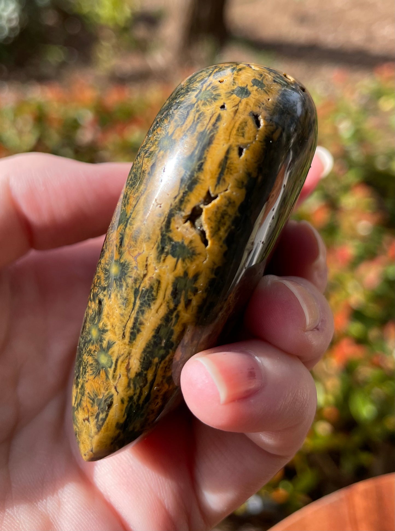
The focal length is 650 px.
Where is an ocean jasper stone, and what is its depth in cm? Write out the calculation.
Position in the image: (186, 243)
Endpoints: (85, 458), (269, 70)
Size in pixels = √((269 - 85)² + (458 - 70)²) = 429 px
Real size ≈ 7.8 cm
Depth = focal length × real size / size in pixels = 650 × 7.8 / 429 = 11.8 cm
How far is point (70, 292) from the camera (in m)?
0.171
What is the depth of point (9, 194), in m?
0.154
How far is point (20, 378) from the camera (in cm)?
15.7
